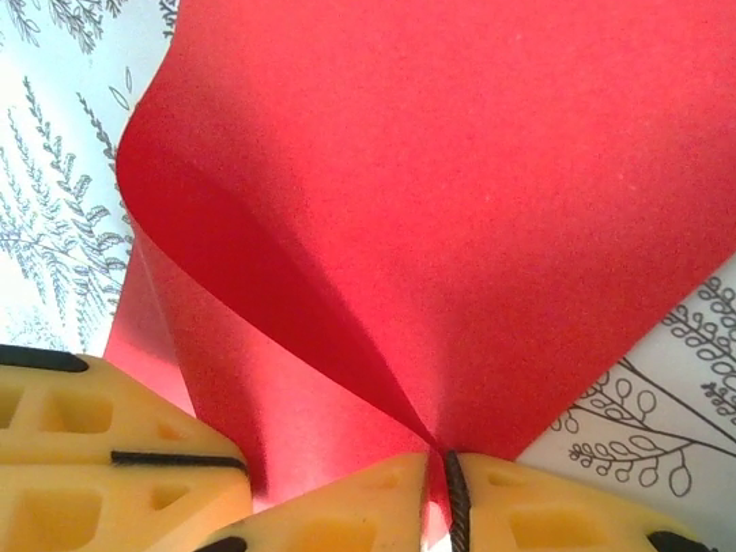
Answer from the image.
Q1. Find the depth of the red paper seen at <437, 174>.
A1. 7.5 centimeters.

Q2. how much sideways and how much vertical for the gripper to target the red paper seen at <437, 174>
A2. Left 0.1 centimeters; up 5.3 centimeters.

